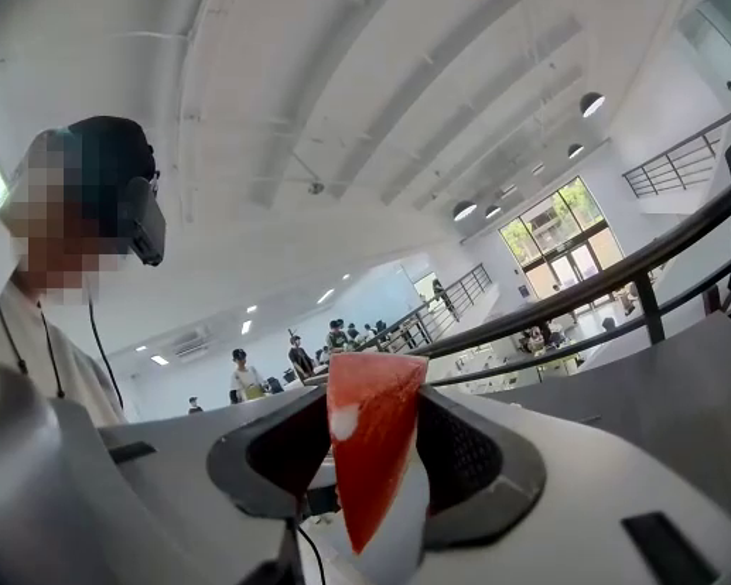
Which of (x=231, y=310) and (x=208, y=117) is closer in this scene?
(x=208, y=117)

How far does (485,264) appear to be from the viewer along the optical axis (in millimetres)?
6099

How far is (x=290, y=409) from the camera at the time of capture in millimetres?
72

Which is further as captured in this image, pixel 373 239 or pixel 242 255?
pixel 373 239

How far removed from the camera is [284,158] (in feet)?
7.373

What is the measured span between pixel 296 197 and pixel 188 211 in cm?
154.0

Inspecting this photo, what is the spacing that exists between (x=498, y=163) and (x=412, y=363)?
622.9cm

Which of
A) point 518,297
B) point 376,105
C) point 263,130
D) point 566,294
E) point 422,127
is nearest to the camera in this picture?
point 566,294

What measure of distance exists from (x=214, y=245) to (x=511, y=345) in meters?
7.278

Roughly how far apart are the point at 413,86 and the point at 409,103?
9.48 inches

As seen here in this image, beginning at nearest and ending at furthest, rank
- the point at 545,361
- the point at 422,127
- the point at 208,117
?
the point at 545,361 < the point at 208,117 < the point at 422,127

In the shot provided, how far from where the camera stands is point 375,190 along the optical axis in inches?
162.34

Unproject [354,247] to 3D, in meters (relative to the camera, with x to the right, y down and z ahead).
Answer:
(-0.197, -0.767, 3.631)

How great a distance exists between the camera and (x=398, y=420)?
0.080 metres

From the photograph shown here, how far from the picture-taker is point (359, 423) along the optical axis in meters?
0.076

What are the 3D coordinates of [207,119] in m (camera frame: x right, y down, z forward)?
(-1.430, -1.519, 1.331)

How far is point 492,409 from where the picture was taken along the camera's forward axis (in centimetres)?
6.3

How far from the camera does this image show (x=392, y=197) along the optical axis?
431.6cm

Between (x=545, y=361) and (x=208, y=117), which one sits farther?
(x=208, y=117)

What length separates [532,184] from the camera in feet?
14.368

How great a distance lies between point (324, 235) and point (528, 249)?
5.788 meters

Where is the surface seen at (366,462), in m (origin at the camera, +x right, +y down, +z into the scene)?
(0.000, 0.071, 0.076)

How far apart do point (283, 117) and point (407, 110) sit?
5.387ft
